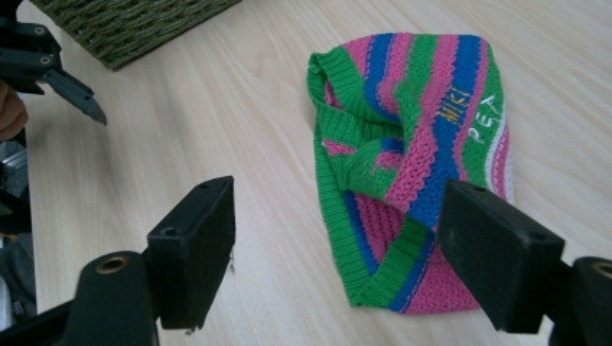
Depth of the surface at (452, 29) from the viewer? 24.8 cm
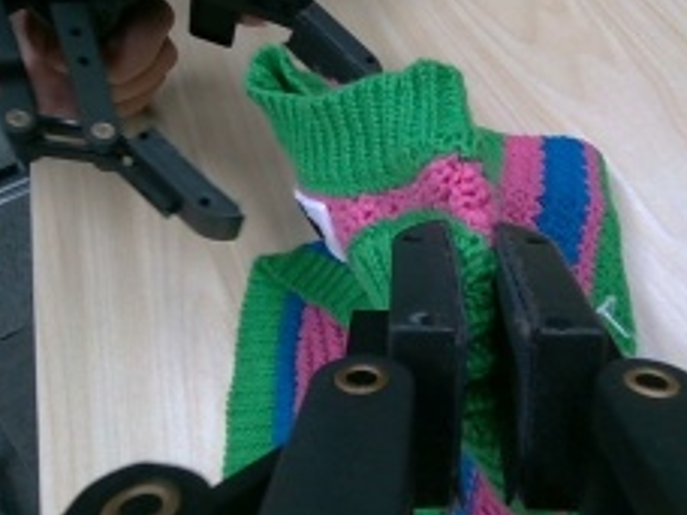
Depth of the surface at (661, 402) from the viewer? 6.3 cm
